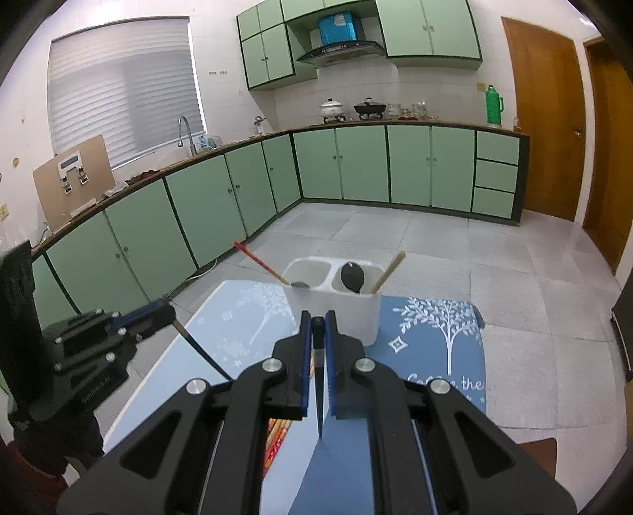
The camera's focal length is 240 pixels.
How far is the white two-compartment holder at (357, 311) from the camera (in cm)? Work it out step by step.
Actual span ≈ 13.9 cm
Opposite edges: (286, 295), (380, 304)
Apparent span = √((380 − 286)² + (304 − 295)²) = 94 px
Distance from the camera = focal length × actual span / apparent span = 240 × 13.9 / 94 = 35.5 cm
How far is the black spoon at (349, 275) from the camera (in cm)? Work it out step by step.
Actual span ≈ 4.1 cm
Opposite edges: (340, 271), (364, 282)
Apparent span = √((364 − 340)² + (282 − 271)²) = 26 px
Distance from the camera = focal length × actual span / apparent span = 240 × 4.1 / 26 = 37.8 cm
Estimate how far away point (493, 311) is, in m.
0.945
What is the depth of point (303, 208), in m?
2.375
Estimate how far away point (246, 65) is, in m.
1.969
